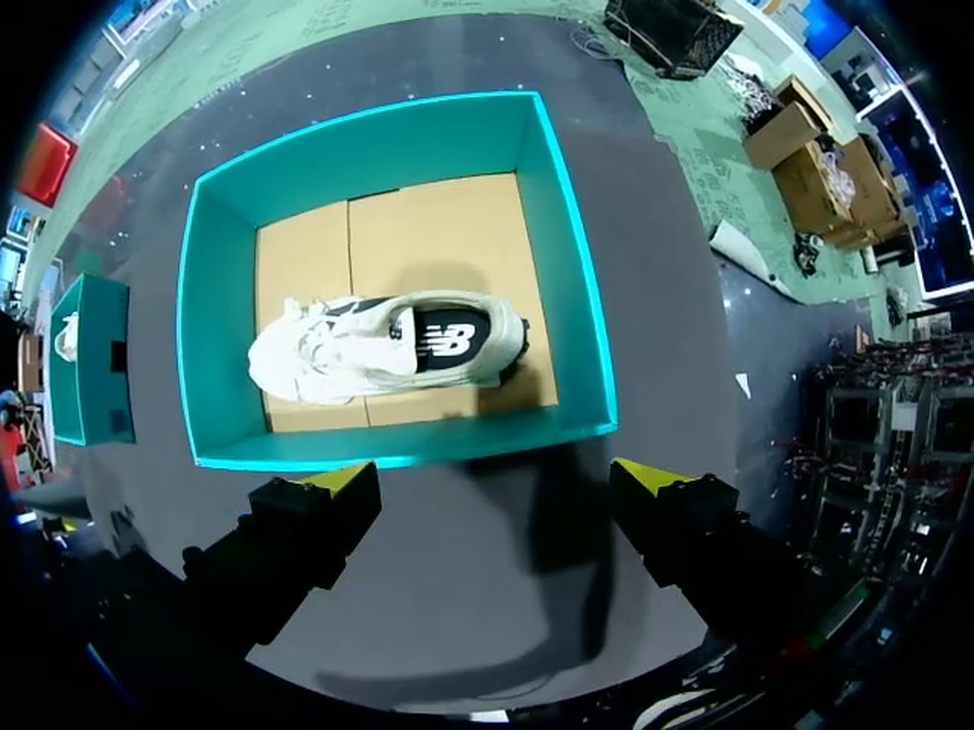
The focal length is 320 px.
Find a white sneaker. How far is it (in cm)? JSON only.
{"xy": [329, 353], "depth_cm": 24.8}
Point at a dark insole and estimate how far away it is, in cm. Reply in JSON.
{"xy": [451, 335], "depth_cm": 29.8}
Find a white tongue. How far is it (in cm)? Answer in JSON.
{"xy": [376, 353], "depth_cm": 25.3}
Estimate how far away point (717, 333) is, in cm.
37.5
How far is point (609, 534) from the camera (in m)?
0.347
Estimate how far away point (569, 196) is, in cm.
22.3
